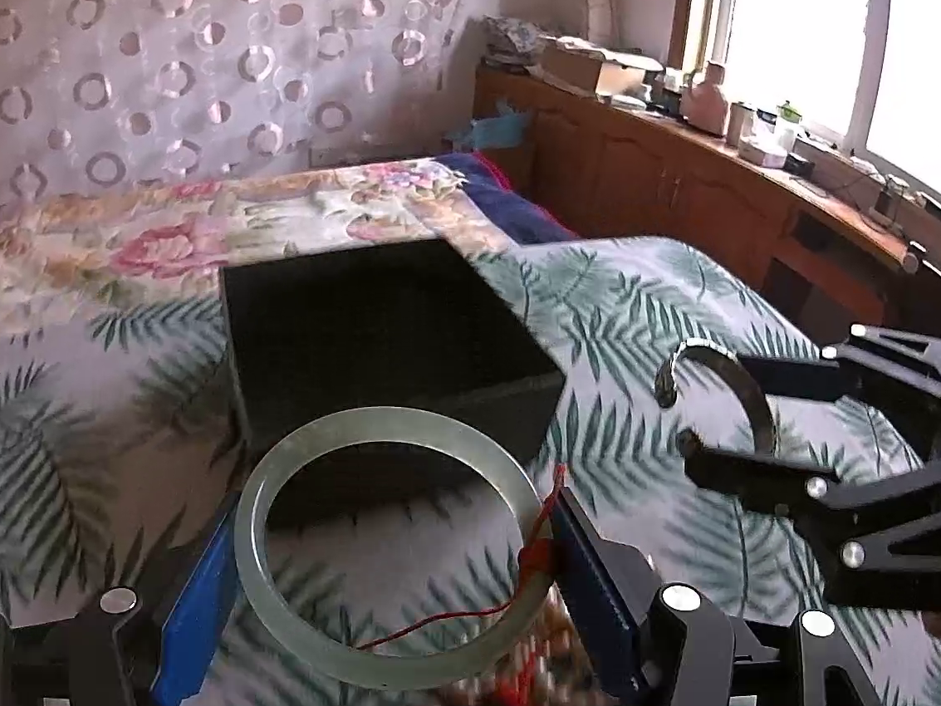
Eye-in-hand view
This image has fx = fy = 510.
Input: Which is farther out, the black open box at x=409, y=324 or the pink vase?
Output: the pink vase
